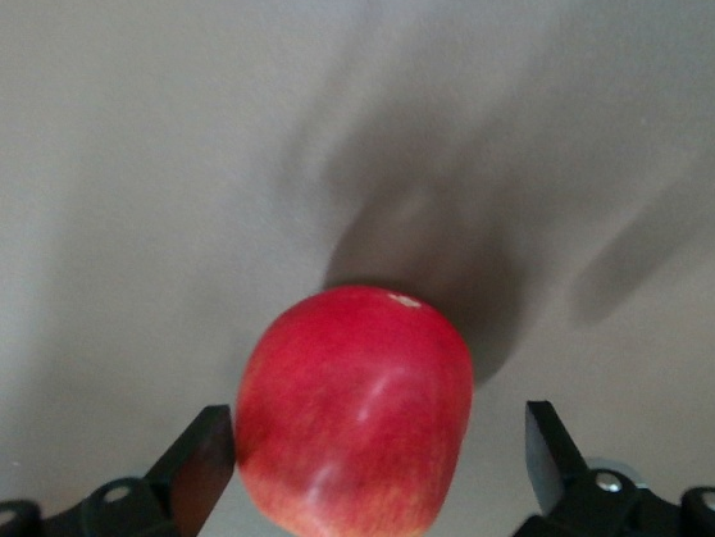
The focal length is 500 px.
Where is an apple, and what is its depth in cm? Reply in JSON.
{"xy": [354, 399], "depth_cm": 12.7}
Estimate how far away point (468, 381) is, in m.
0.154
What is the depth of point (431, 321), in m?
0.150
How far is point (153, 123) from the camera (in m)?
0.167
